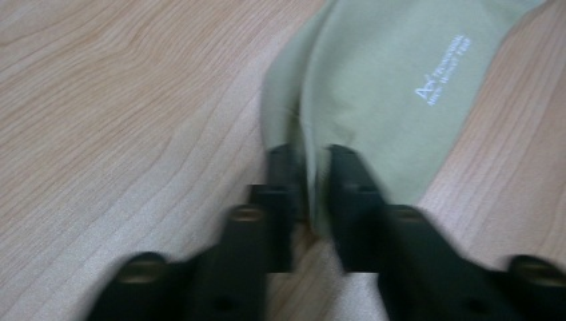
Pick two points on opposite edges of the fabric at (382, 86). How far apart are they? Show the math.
Physical size ≈ 7.9 cm
Opposite edges: (297, 34), (457, 133)
Apparent size = √((457 − 297)² + (133 − 34)²) = 188 px
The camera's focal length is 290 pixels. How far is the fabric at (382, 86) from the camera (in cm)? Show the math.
Distance from the camera = focal length × physical size / apparent size = 290 × 7.9 / 188 = 12.2 cm
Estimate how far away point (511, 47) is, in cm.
14.4
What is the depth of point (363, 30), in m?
0.118
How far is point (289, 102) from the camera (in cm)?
10.6
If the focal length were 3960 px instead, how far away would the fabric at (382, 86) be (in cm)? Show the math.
Distance from the camera = focal length × physical size / apparent size = 3960 × 7.9 / 188 = 166.4 cm
